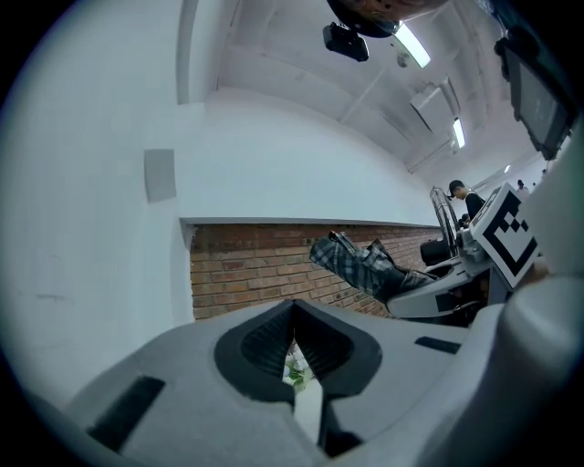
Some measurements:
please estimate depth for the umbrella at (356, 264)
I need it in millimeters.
Around 170 mm.
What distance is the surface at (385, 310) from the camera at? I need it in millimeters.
About 1002 mm.
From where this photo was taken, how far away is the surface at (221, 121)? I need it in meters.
It's 0.827 m away.
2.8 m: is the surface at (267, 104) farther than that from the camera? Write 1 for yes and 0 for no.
0
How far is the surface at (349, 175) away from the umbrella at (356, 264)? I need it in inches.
Around 49.8 in.
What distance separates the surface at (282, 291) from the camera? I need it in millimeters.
I'd say 755 mm.
